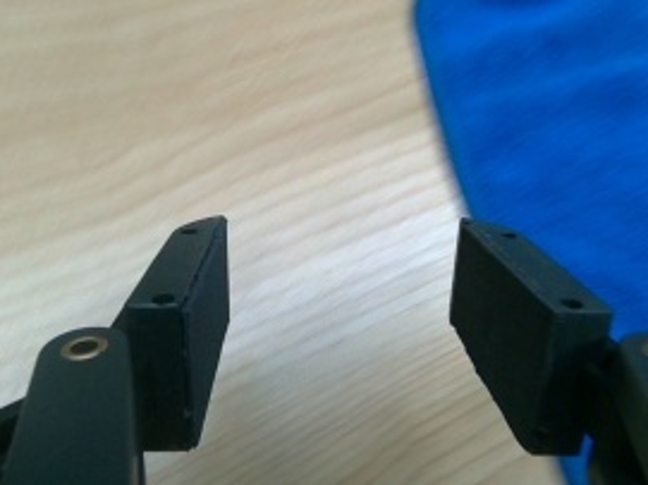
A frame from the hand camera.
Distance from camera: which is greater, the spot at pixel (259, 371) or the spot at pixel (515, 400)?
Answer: the spot at pixel (259, 371)
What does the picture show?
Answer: An open black two-fingered gripper above a light wood-grain surface, with a blue cloth on the right.
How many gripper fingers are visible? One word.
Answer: Two
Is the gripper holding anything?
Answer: No, it's empty.
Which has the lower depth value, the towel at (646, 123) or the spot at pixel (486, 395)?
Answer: the spot at pixel (486, 395)
